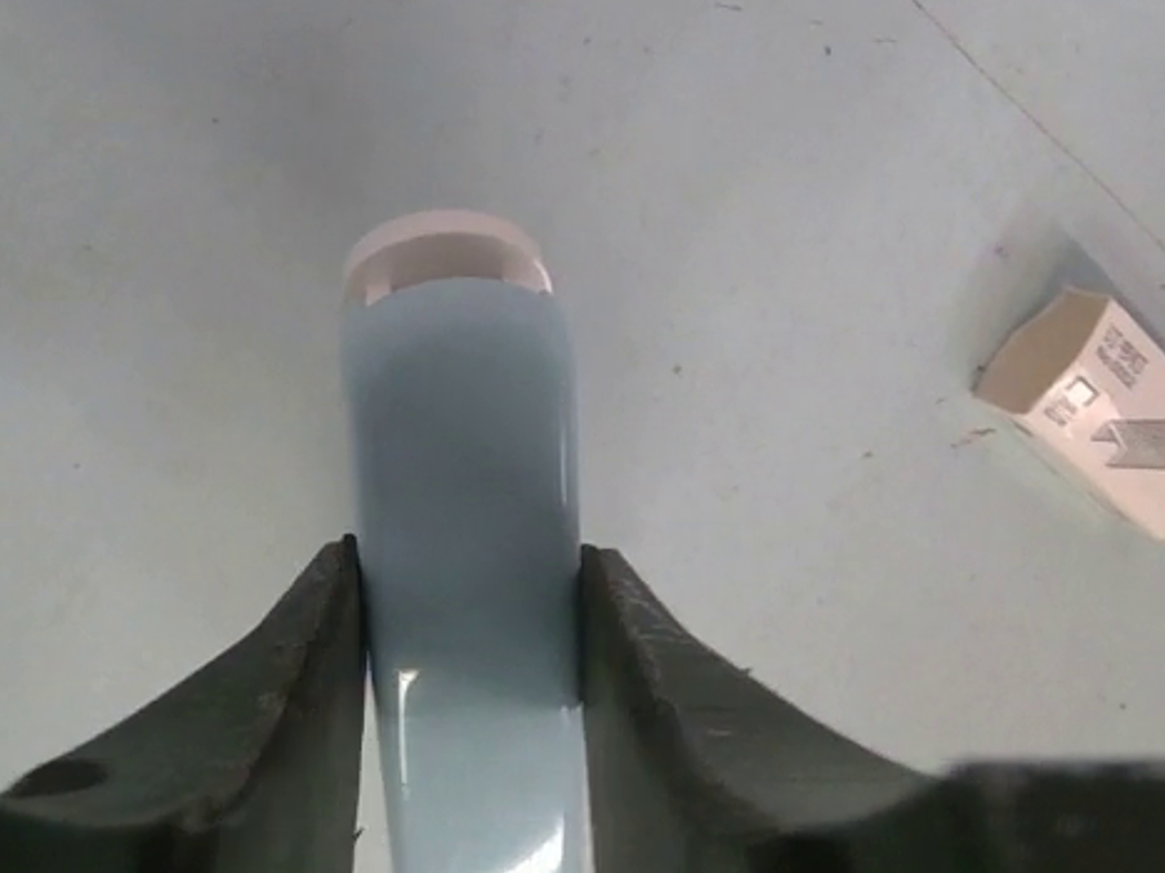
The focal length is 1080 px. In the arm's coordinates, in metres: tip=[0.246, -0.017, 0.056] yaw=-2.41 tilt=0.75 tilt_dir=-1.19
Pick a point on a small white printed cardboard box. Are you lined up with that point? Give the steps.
Small white printed cardboard box: pixel (1086, 380)
Where the gripper would land if it went straight down: (475, 572)
Error right in the image ≈ 0.136 m
Error up in the image ≈ 0.019 m
Image right, in the arm's axes = (cos(yaw), sin(yaw)) = (cos(-2.41), sin(-2.41)) = (-0.744, -0.668)
Image up, in the arm's axes = (-sin(yaw), cos(yaw)) = (0.668, -0.744)
Move = error right × image right + error up × image up = 0.136 × (-0.744, -0.668) + 0.019 × (0.668, -0.744) = (-0.088, -0.105) m
Target = tip + move = (0.246, -0.017) + (-0.088, -0.105) = (0.158, -0.122) m
Distance to move = √((-0.088)² + (-0.105)²) = 0.137 m
Lined up (within 0.02 m)? 0.137 ≥ 0.02, so no
